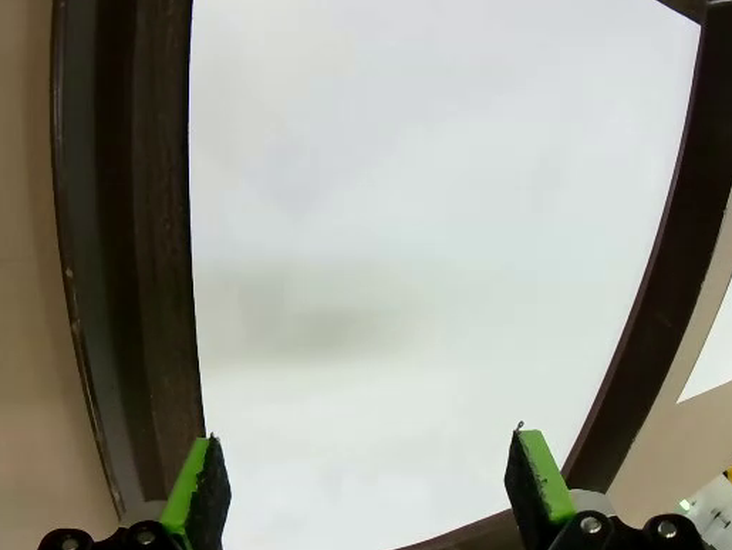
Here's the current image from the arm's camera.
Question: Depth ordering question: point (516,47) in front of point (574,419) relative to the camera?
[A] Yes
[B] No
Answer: [A]

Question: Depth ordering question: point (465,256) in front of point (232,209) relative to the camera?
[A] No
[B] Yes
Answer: [A]

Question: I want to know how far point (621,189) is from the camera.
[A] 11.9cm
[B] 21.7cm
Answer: [B]

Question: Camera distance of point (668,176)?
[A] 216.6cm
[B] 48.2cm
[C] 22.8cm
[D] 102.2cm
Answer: [C]

